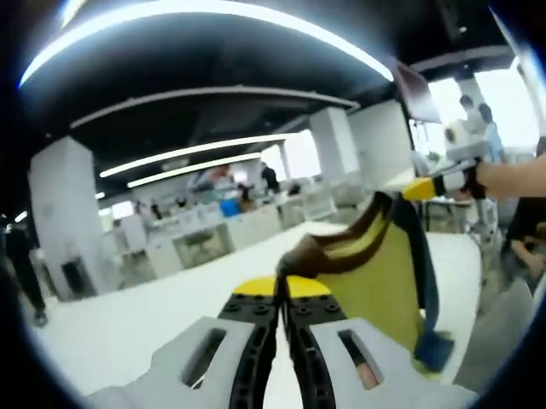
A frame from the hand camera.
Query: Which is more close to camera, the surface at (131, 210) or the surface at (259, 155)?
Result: The surface at (131, 210).
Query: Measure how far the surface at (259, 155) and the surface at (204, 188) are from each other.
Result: Roughly 8.0 feet.
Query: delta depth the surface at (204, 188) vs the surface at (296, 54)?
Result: Roughly 13.4 feet.
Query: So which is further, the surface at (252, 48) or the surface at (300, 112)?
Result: The surface at (300, 112).
